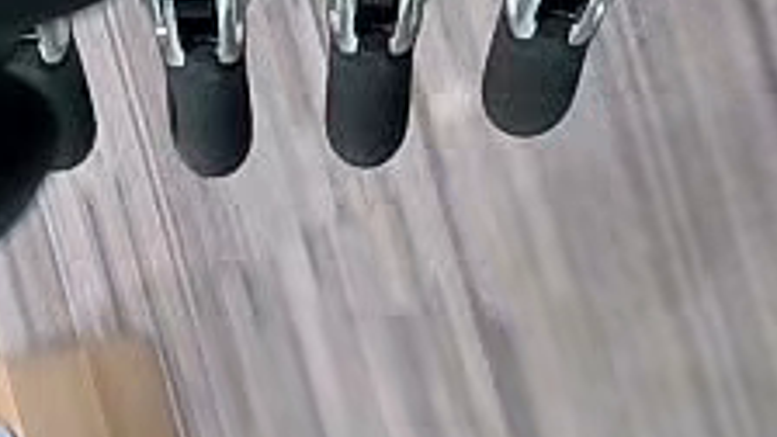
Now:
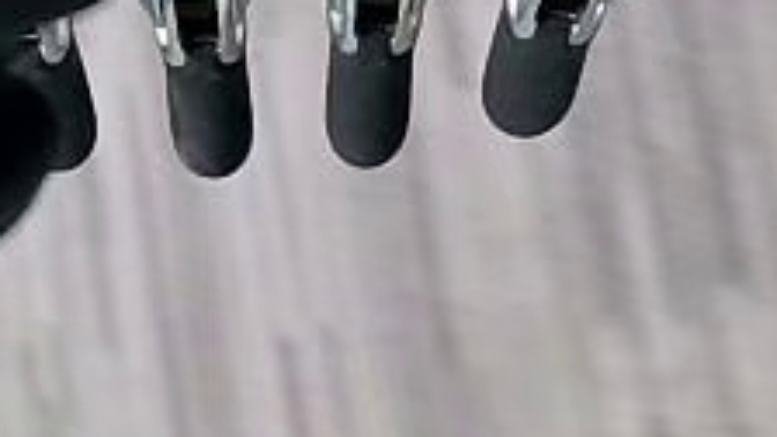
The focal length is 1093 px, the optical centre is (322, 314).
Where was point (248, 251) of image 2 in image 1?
hidden
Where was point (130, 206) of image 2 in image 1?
out of view
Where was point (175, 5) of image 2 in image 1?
on the gripper
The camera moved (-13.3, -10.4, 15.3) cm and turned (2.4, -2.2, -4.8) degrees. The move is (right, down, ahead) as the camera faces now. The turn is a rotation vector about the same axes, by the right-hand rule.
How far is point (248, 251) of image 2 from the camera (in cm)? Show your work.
Match in image 1: hidden, so can't triangulate
Depth by eye ≈ 87.8 cm
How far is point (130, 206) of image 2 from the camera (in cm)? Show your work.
Match in image 1: out of view, so can't triangulate
Depth by eye ≈ 102.5 cm
